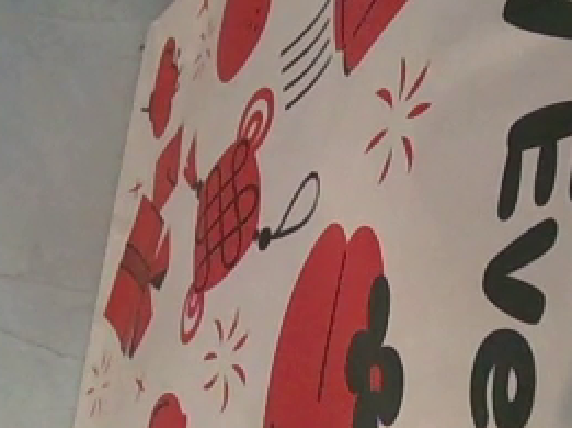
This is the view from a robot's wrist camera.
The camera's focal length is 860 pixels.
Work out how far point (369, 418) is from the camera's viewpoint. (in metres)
0.131 metres.
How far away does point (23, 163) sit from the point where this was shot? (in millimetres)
316 millimetres.
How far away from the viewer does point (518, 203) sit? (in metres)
0.105 metres.
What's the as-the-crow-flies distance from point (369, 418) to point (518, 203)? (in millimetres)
45 millimetres.
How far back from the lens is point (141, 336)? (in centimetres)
25.6 centimetres.
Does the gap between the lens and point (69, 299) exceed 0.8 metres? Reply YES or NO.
NO.
